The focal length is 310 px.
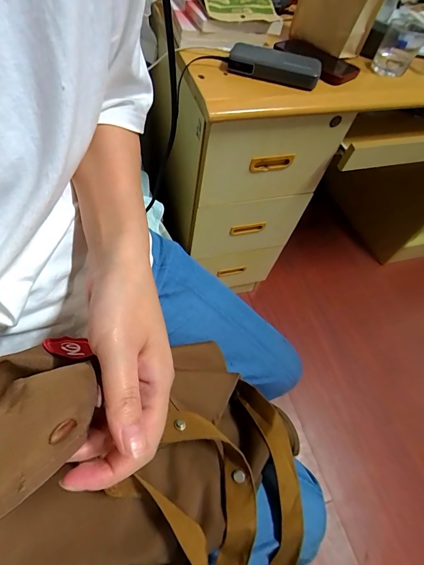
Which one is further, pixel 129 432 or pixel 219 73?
pixel 219 73

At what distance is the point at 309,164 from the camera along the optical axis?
745 millimetres

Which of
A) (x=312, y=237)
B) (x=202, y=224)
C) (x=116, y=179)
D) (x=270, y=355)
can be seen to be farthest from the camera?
(x=312, y=237)

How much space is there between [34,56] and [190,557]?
0.376 m

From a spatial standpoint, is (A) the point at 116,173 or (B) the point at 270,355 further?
(B) the point at 270,355

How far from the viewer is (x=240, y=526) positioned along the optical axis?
31.1 centimetres

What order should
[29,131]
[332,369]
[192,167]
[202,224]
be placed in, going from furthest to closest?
[332,369] → [202,224] → [192,167] → [29,131]

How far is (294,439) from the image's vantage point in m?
0.372

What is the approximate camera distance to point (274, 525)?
13.69 inches

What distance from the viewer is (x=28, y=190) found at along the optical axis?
0.195 meters

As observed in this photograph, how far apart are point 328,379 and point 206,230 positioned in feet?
2.072

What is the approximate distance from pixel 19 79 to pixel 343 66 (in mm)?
744

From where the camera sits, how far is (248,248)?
87.7cm

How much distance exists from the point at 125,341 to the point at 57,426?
0.178 feet

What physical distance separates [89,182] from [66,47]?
114 mm

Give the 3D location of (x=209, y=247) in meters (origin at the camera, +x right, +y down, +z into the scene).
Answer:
(-0.010, -0.106, 0.902)

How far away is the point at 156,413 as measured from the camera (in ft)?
0.636

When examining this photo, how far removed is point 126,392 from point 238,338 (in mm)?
347

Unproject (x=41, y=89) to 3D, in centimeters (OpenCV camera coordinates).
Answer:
(-9.8, -11.1, 16.2)

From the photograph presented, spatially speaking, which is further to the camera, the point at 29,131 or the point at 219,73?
the point at 219,73

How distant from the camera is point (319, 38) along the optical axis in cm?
64.1

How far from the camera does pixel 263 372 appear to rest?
20.72 inches

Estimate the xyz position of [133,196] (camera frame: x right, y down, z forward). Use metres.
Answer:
(-0.065, -0.073, 0.249)
